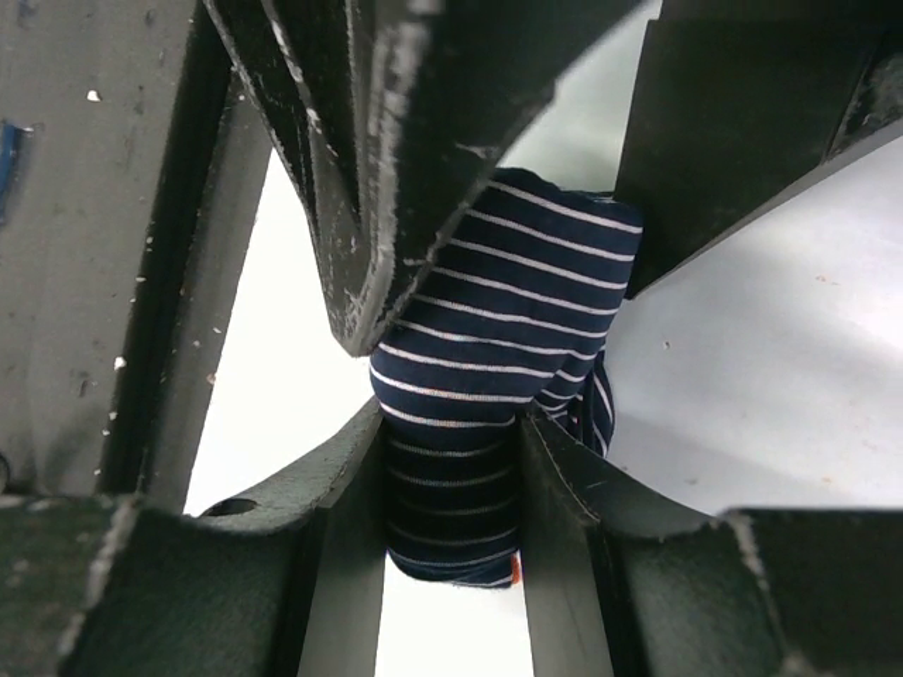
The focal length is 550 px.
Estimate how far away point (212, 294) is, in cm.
19.9
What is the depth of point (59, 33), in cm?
17.9
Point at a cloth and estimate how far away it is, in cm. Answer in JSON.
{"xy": [502, 330], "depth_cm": 12.0}
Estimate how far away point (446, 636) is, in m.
0.185
